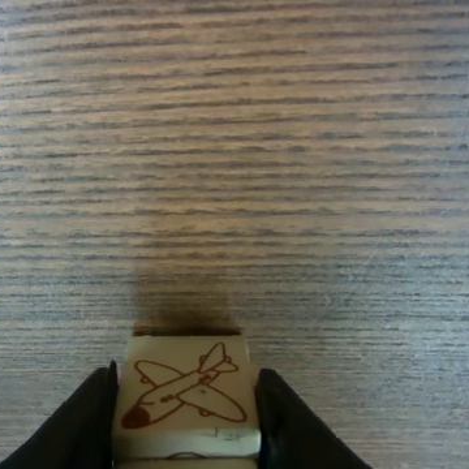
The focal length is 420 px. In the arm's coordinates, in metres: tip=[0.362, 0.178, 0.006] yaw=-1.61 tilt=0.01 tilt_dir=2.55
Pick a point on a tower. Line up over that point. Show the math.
Tower: pixel (189, 399)
Where the gripper would land: (185, 388)
Error right in the picture ≈ 0.001 m
Error up in the picture ≈ 0.004 m
Picture right, in the arm's axes = (cos(yaw), sin(yaw)) = (cos(-1.61), sin(-1.61)) = (-0.039, -0.999)
Picture up, in the arm's axes = (-sin(yaw), cos(yaw)) = (0.999, -0.039)
Move = error right × picture right + error up × picture up = 0.001 × (-0.039, -0.999) + 0.004 × (0.999, -0.039) = (0.004, -0.001) m
New position = tip + move = (0.362, 0.178) + (0.004, -0.001) = (0.366, 0.177) m
Distance to move = √(0.004² + (-0.001)²) = 0.004 m
Lined up already (within 0.02 m)? 0.004 < 0.02, so yes
